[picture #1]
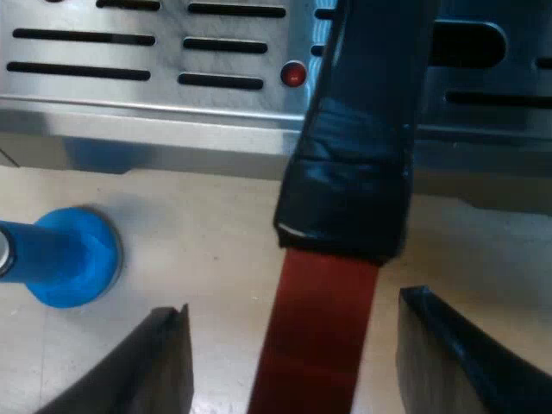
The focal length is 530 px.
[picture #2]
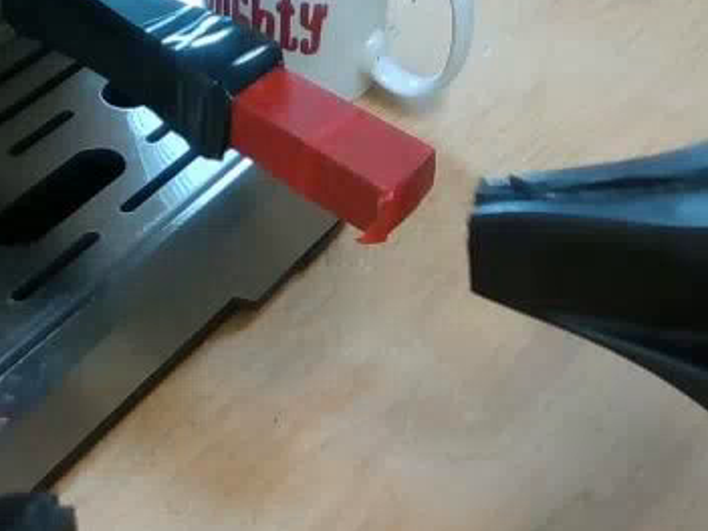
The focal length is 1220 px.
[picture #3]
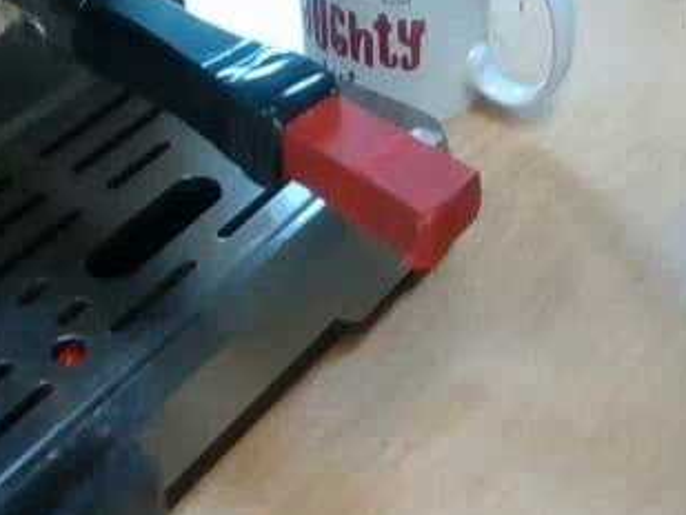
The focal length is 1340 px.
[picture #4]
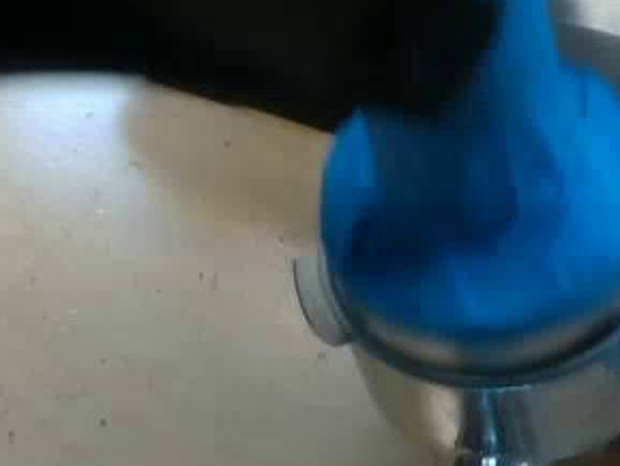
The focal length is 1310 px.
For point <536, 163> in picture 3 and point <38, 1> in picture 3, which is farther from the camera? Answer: Point <536, 163> in picture 3.
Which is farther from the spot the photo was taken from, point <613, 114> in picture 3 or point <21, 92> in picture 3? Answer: Point <613, 114> in picture 3 is more distant.
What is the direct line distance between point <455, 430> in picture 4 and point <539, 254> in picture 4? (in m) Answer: ~0.043 meters
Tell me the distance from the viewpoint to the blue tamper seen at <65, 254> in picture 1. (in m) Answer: Maybe 0.243 meters.
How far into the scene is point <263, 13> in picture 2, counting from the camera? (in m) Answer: Close to 0.500 meters.
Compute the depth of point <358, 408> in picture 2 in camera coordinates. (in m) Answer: Looks like 0.423 meters.
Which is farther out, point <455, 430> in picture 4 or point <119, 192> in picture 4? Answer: Point <119, 192> in picture 4 is the more distant one.
